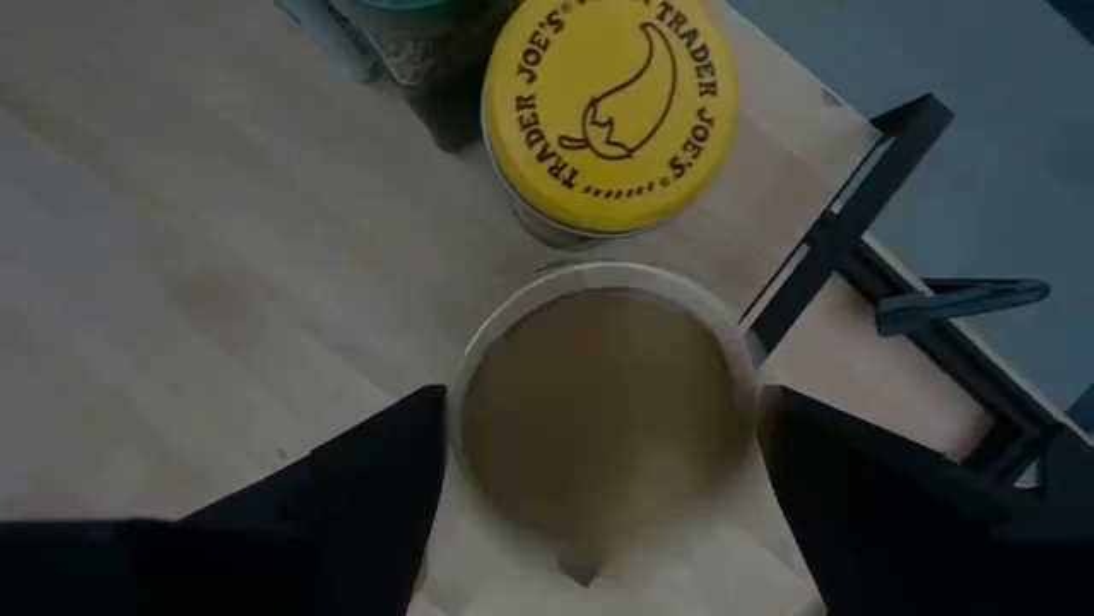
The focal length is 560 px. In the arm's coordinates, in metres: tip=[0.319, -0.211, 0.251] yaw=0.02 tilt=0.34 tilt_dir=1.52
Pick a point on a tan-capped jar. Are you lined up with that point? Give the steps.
Tan-capped jar: pixel (602, 402)
Where the gripper would land: (606, 405)
Error right in the picture ≈ -0.001 m
Error up in the picture ≈ 0.000 m
Picture right, in the arm's axes = (cos(yaw), sin(yaw)) = (cos(0.02), sin(0.02)) = (1.000, 0.020)
Picture up, in the arm's axes = (-sin(yaw), cos(yaw)) = (-0.020, 1.000)
Move = error right × picture right + error up × picture up = -0.001 × (1.000, 0.020) + 0.000 × (-0.020, 1.000) = (-0.001, 0.000) m
New position = tip + move = (0.319, -0.211) + (-0.001, 0.000) = (0.318, -0.211) m
Distance to move = √((-0.001)² + 0.000²) = 0.001 m
Lined up (within 0.02 m)? 0.001 < 0.02, so yes
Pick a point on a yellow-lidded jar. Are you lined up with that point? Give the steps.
Yellow-lidded jar: pixel (609, 105)
Where the gripper would land: (606, 405)
Error right in the picture ≈ 0.000 m
Error up in the picture ≈ 0.056 m
Picture right, in the arm's axes = (cos(yaw), sin(yaw)) = (cos(0.02), sin(0.02)) = (1.000, 0.020)
Picture up, in the arm's axes = (-sin(yaw), cos(yaw)) = (-0.020, 1.000)
Move = error right × picture right + error up × picture up = 0.000 × (1.000, 0.020) + 0.056 × (-0.020, 1.000) = (-0.001, 0.056) m
New position = tip + move = (0.319, -0.211) + (-0.001, 0.056) = (0.318, -0.155) m
Distance to move = √((-0.001)² + 0.056²) = 0.056 m
Lined up (within 0.02 m)? 0.056 ≥ 0.02, so no
